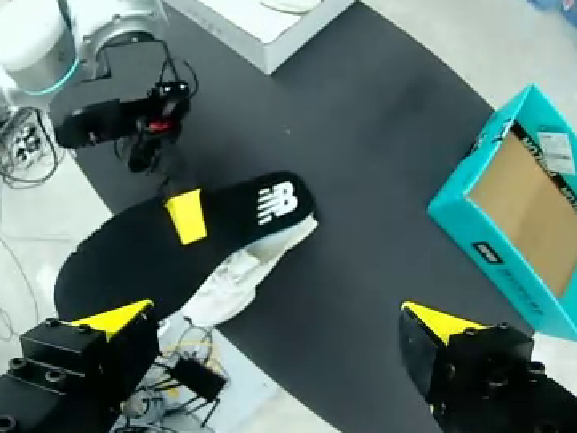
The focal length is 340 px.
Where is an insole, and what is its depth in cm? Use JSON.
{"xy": [133, 260], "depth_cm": 23.1}
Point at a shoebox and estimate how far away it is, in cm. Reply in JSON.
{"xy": [528, 204], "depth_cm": 57.6}
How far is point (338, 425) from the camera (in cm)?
51.6
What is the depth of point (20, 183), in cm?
142.0
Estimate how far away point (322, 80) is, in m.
0.647
